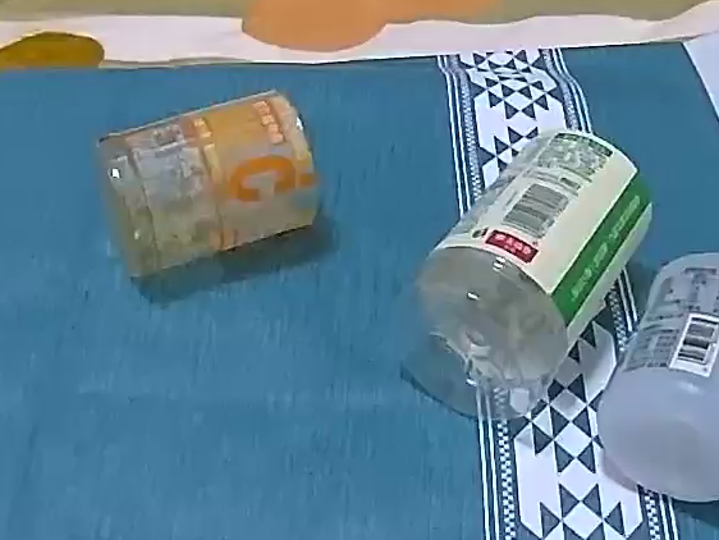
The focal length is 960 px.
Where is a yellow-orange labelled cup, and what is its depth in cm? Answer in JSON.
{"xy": [213, 186], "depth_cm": 35.2}
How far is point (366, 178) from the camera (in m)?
0.423
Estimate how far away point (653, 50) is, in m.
0.490
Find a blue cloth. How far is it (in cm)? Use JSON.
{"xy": [142, 486], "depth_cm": 33.4}
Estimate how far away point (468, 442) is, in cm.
34.7
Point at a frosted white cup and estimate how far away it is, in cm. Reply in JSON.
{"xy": [705, 378], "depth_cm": 29.2}
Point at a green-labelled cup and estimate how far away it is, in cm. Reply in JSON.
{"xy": [532, 275], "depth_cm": 31.4}
